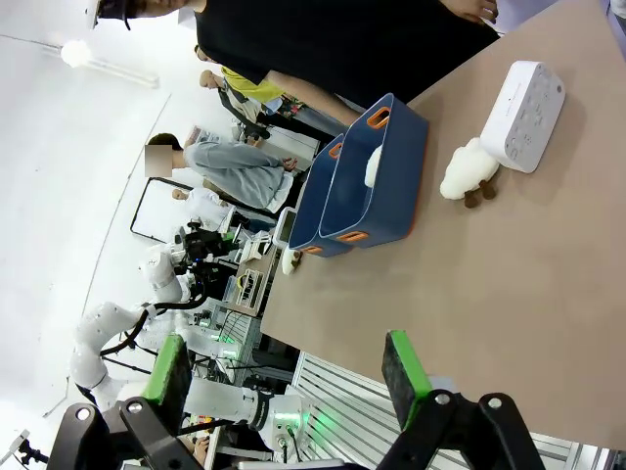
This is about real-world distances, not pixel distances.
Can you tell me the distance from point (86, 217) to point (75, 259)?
603 mm

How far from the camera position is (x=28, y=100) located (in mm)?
3736

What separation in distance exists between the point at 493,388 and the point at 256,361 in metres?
2.02

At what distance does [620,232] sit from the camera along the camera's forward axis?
0.802 feet

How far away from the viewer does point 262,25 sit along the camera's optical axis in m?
0.71

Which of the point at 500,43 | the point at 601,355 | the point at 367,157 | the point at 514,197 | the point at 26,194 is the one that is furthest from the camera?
the point at 26,194

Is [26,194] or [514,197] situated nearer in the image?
[514,197]

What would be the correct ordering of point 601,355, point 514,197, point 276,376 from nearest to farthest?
point 601,355, point 514,197, point 276,376

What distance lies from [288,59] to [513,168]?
62.6 centimetres

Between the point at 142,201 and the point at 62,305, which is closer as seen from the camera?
the point at 62,305

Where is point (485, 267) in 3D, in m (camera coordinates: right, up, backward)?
(0.216, -0.032, -0.408)

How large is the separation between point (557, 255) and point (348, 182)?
20.00 inches

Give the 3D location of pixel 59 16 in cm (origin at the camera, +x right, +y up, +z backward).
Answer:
(-322.7, 286.1, -295.2)

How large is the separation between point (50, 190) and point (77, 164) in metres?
0.55

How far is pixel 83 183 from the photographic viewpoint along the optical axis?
4208mm

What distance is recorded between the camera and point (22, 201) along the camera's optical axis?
370.3 centimetres

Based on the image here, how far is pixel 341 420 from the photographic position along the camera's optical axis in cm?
83.3

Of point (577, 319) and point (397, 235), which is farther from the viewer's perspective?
point (397, 235)

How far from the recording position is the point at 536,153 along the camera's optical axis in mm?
361

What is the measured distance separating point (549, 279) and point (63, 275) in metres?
5.17

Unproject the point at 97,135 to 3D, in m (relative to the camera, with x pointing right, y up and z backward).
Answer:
(-3.146, 1.546, -4.320)

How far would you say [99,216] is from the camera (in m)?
4.30

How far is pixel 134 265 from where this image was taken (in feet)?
14.92
